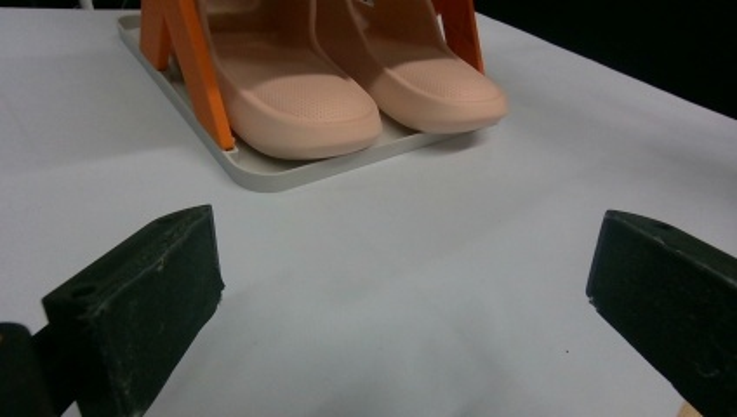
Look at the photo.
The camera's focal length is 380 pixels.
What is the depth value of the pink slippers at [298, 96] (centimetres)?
approx. 21.2 cm
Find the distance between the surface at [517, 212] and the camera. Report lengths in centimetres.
approx. 23.0 cm
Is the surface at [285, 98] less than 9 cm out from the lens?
no
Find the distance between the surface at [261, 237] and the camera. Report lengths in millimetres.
approx. 178 mm
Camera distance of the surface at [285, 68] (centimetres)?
approx. 23.7 cm
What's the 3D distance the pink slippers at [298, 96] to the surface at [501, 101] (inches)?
approx. 5.6 in
